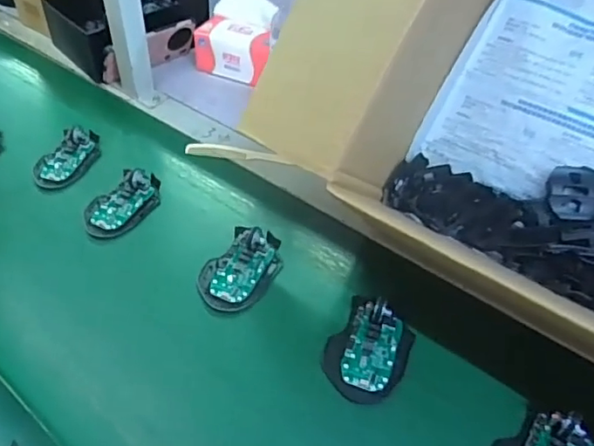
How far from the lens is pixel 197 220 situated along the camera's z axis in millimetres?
647

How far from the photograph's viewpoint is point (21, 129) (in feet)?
2.523

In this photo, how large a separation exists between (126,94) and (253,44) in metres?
0.213

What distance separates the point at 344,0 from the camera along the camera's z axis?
58.1 cm

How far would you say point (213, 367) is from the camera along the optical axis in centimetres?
52.6

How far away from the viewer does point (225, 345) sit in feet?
1.789

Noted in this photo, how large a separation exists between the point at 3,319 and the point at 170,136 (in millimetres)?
356

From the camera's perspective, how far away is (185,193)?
2.232ft

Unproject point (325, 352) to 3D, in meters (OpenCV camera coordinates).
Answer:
(0.027, 0.130, 0.542)

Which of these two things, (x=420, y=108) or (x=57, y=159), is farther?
(x=57, y=159)

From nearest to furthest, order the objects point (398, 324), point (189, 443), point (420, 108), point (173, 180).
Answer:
point (189, 443) < point (398, 324) < point (420, 108) < point (173, 180)

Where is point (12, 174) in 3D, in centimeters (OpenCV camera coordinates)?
(-39.7, -6.9, 70.1)

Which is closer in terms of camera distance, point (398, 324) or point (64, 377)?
point (64, 377)

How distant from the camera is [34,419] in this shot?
470 mm

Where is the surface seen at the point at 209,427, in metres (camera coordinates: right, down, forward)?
(-0.082, 0.191, 0.486)

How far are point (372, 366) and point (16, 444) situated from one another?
34.3 centimetres

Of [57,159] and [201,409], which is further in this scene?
[57,159]

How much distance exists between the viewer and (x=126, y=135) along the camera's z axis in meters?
0.772

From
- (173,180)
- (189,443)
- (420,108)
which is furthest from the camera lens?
(173,180)

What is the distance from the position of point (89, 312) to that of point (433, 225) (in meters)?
0.386

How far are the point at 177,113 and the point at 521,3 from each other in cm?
45.5

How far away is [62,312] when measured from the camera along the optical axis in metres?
0.556

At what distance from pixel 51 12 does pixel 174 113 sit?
0.305 m
